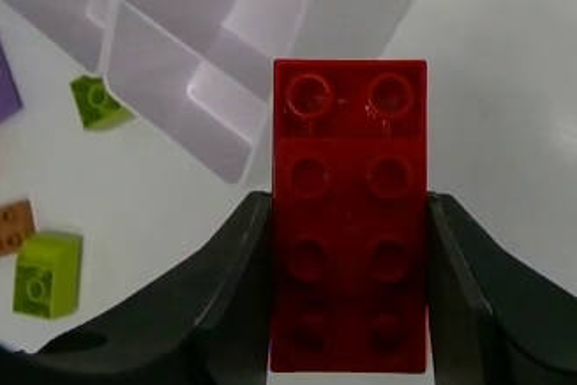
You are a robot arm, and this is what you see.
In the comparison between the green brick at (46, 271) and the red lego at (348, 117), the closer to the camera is the red lego.
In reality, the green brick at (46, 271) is four centimetres wide.
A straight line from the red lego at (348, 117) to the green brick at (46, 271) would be thirty-five centimetres long.
